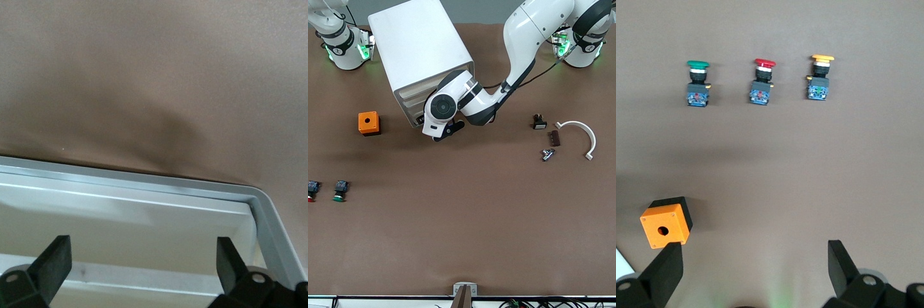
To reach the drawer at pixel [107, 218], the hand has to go left.
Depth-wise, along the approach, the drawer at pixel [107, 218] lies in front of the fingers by 5.0 centimeters.
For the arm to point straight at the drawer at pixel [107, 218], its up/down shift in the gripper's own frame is 0.5 centimeters up.
